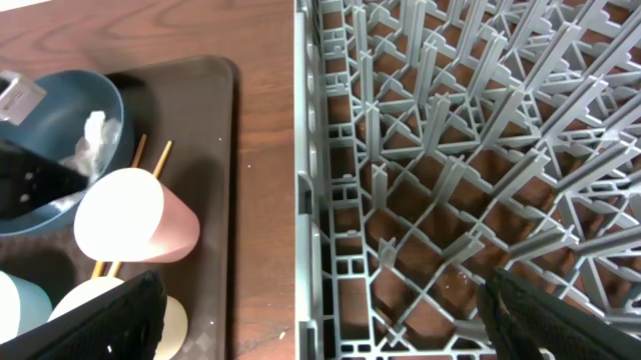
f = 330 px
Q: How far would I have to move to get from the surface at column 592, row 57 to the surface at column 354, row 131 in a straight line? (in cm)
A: I get 24.9 centimeters.
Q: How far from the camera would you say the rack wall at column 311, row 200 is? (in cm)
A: 23.4 centimeters.
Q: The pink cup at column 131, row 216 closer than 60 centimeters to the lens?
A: yes
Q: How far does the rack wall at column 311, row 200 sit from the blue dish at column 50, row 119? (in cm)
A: roughly 38.8 centimeters
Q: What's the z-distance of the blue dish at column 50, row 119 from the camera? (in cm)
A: Approximately 40.9 centimeters.
